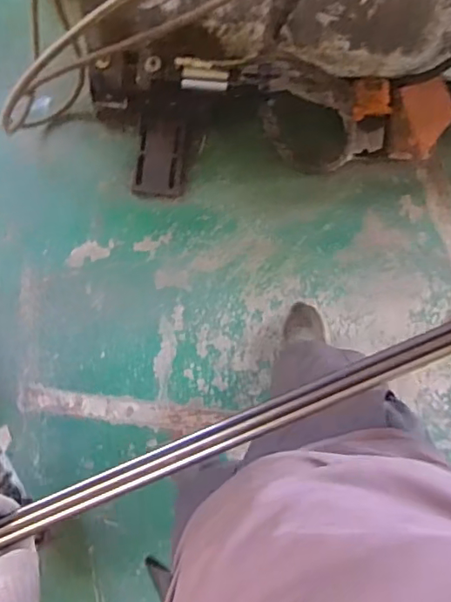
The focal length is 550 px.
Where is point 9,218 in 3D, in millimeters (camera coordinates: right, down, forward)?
(-596, -226, 1454)

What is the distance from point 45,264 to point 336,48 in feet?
2.948

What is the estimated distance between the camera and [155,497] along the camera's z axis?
142.3 centimetres

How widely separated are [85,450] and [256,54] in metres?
1.083

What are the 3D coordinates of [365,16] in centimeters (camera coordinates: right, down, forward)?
(30.3, -63.4, 134.0)

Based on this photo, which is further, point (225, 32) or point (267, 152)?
point (267, 152)

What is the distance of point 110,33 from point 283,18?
1.314 feet

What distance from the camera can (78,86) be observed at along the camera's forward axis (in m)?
1.468

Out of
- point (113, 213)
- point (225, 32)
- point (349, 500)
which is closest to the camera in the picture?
point (349, 500)

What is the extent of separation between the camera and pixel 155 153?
58.73 inches

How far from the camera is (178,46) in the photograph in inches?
53.47

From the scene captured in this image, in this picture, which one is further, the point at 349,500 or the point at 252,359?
the point at 252,359

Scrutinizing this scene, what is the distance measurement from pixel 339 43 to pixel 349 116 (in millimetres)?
171

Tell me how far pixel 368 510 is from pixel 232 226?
118.4 cm

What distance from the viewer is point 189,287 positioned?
4.932 ft

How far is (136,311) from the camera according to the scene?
58.44 inches

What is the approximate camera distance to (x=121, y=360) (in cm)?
146.1

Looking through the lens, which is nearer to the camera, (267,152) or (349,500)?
(349,500)

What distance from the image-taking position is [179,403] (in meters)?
1.447

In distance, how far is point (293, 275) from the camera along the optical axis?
1.512 metres

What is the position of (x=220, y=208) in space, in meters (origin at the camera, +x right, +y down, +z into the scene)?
(-0.021, -0.247, 1.523)

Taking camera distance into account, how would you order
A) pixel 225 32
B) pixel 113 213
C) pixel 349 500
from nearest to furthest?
pixel 349 500 < pixel 225 32 < pixel 113 213

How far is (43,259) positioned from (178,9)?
2.267 ft
